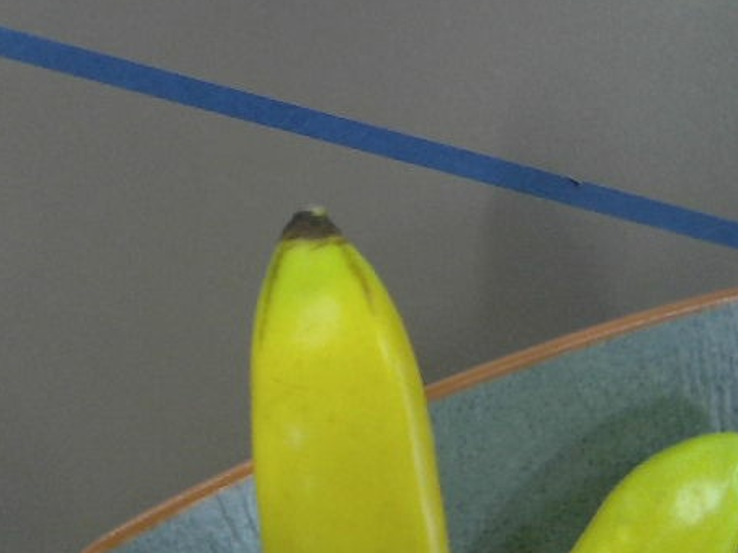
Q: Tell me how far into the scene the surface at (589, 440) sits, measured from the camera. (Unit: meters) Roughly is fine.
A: 0.23m
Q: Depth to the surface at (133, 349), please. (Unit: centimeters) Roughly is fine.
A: 25cm
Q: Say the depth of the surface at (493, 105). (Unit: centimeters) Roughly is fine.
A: 28cm
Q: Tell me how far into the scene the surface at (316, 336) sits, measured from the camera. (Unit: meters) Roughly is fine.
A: 0.14m
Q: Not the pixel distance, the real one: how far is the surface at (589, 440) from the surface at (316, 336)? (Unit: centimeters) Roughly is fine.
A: 12cm
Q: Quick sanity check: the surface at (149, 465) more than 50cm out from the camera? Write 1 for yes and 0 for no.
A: 0
